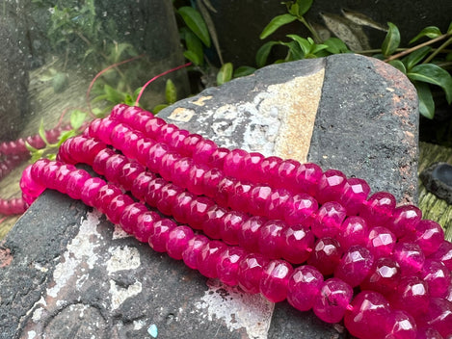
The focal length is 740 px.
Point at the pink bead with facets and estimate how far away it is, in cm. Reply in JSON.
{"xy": [276, 280], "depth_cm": 13.4}
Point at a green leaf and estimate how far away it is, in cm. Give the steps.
Pixel: (196, 23)
Edge pixels: (183, 7), (210, 44)
Span in pixels = sqrt((210 - 183)^2 + (44 - 7)^2) = 46 px
Physical span ≈ 1.6 cm
Distance from the camera = focal length * physical span / span in pixels = 740 * 1.6 / 46 = 25.7 cm
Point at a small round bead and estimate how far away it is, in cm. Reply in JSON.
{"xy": [367, 315], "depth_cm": 12.7}
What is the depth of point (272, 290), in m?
0.135
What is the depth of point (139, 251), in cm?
15.5
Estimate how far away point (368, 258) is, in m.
0.132
